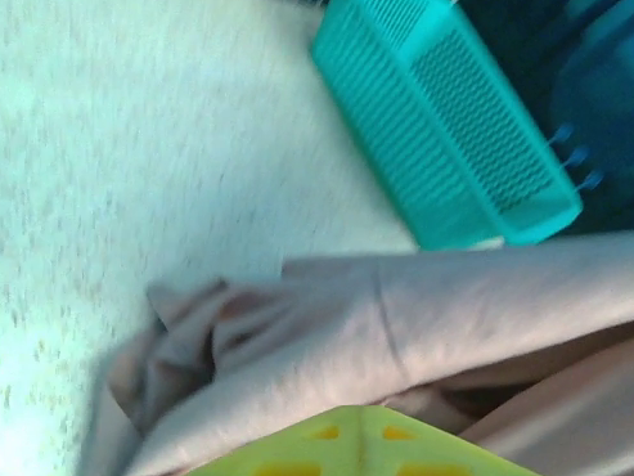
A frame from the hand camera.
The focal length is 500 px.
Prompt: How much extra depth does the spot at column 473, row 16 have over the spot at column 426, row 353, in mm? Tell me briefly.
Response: 497mm, approximately.

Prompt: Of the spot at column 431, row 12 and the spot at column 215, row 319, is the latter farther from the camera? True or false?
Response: false

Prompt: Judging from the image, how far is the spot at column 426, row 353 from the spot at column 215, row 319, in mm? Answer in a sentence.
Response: My estimate is 134mm.

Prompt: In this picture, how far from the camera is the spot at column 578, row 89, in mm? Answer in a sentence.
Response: I'd estimate 627mm.

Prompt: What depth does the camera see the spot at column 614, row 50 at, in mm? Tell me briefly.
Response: 592mm from the camera.

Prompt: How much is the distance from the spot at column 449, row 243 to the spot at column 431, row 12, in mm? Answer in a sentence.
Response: I'd say 354mm.

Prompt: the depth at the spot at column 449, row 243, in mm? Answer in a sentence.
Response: I'd say 498mm.

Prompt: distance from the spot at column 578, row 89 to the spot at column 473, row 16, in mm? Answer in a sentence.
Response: It's about 188mm.

